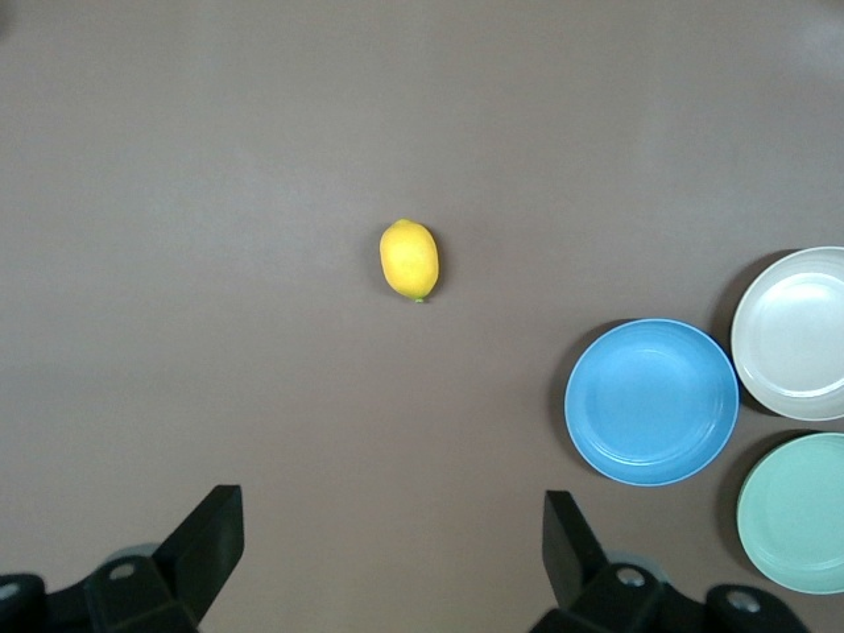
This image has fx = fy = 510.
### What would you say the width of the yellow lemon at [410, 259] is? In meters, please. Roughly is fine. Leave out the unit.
0.07

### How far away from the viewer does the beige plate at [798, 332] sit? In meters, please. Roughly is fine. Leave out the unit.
0.57

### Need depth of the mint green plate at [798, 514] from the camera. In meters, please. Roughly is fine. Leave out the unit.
0.58

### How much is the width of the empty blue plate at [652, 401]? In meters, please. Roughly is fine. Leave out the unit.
0.19

